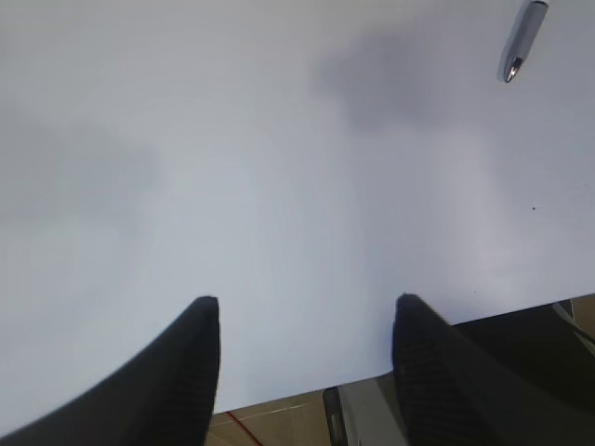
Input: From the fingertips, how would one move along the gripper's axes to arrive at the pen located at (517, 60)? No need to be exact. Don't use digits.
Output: Fourteen centimetres to the right, then five centimetres up, then twenty-three centimetres forward.
